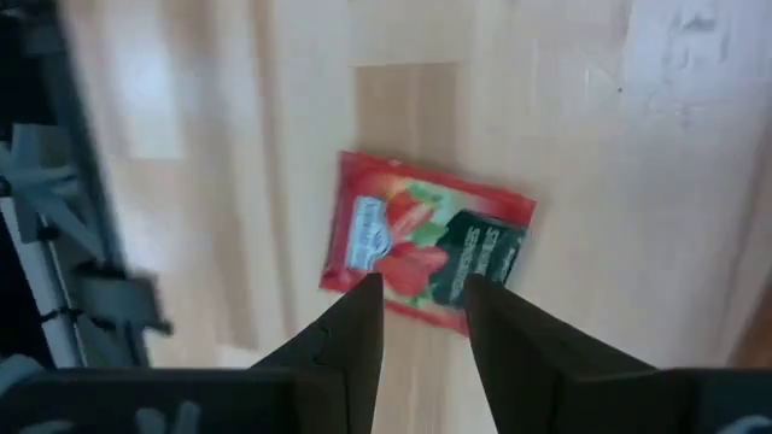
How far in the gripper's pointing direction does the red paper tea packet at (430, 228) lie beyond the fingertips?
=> 1.5 inches
